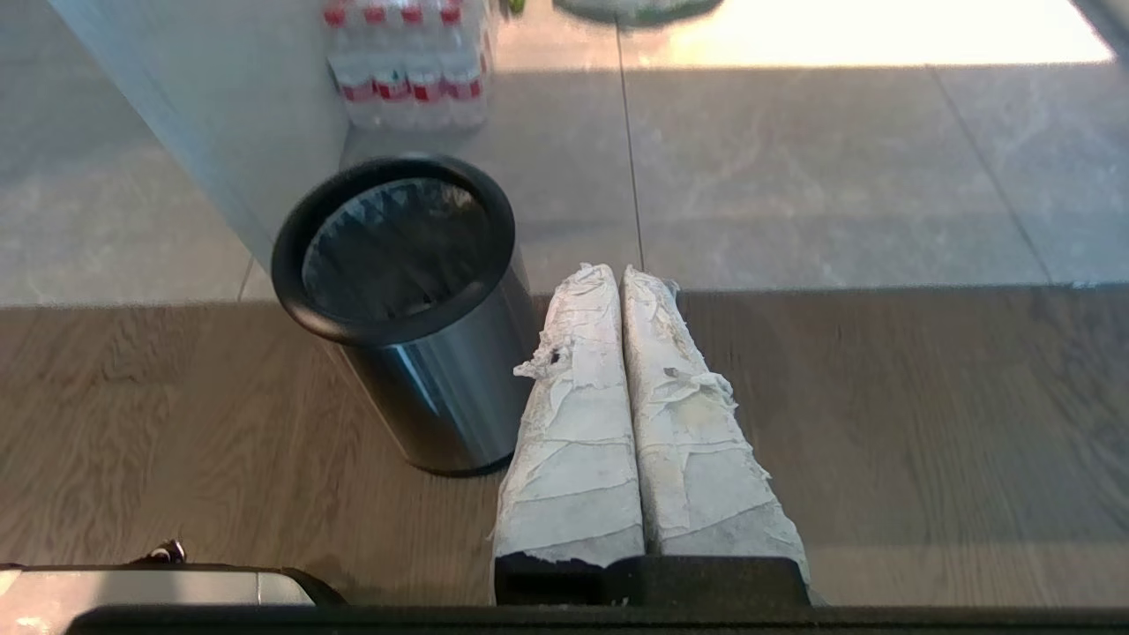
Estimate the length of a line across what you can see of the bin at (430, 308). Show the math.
Actual size ~ 17.7 cm
Edge pixels: (353, 372), (516, 239)
Size in the image = sqrt((516 - 353)**2 + (372 - 239)**2) = 210 px
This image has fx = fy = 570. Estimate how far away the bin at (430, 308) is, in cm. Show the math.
Distance from the camera = focal length * actual size / size in the image = 570 * 17.7 / 210 = 48.0 cm
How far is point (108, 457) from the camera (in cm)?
72.9
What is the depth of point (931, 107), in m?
1.06
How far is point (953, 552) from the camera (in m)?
0.67
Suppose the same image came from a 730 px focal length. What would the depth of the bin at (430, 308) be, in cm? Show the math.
Distance from the camera = focal length * actual size / size in the image = 730 * 17.7 / 210 = 61.5 cm
